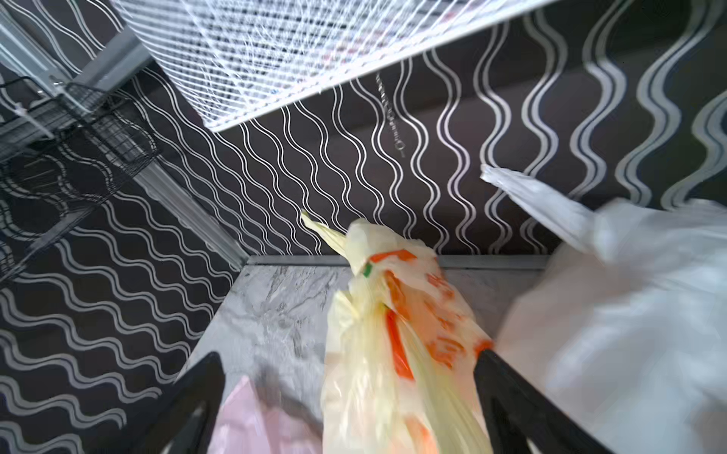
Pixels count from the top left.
Would you say the white bag at x=614, y=336 is left or right of the gripper? Format: JSON
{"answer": "right"}
Figure out whether the yellowish bag at x=405, y=341 lies left or right of the hand. Format: JSON
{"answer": "right"}
Estimate how far from the lens the white bag at x=614, y=336 is. Report lengths in cm. No need to be exact. Format: JSON
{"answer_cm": 12}
